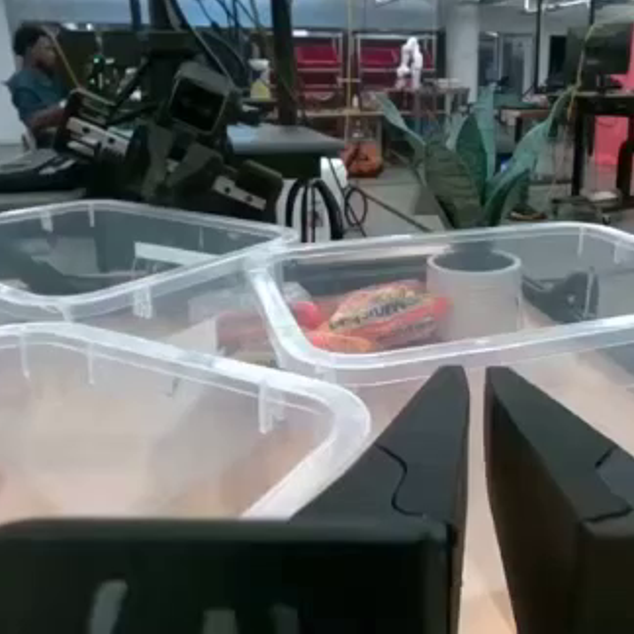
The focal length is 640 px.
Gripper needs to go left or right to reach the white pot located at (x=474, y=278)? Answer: I'd say right.
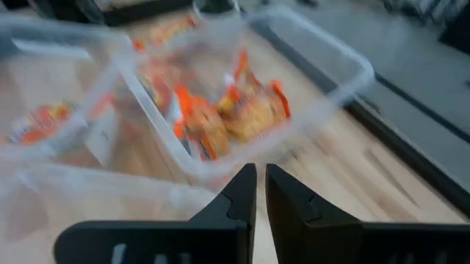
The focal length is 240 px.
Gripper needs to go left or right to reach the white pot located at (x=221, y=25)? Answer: I'd say left.
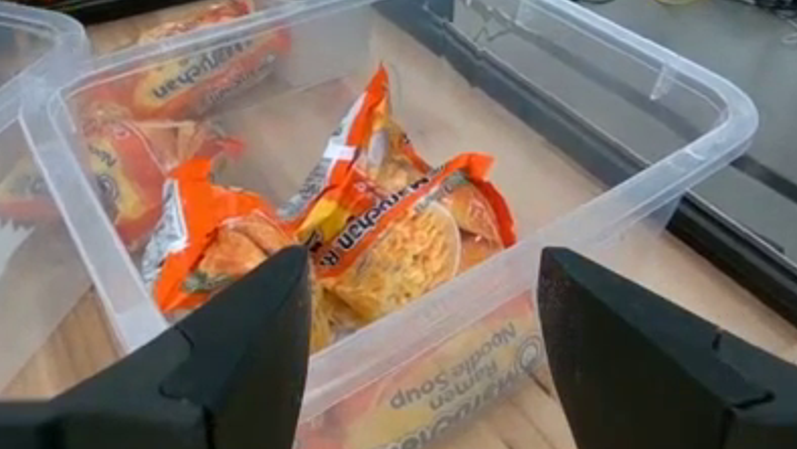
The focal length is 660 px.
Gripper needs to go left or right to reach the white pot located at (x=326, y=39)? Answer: I'd say left.
